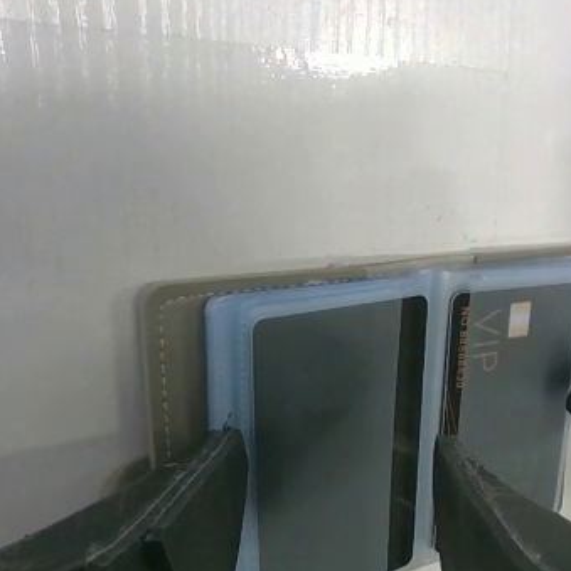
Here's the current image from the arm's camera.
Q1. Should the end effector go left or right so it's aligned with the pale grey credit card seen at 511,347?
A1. Right, I think.

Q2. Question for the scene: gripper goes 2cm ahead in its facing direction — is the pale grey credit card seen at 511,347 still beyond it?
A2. yes

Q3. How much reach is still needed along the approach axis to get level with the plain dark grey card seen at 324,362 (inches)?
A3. About 0.9in.

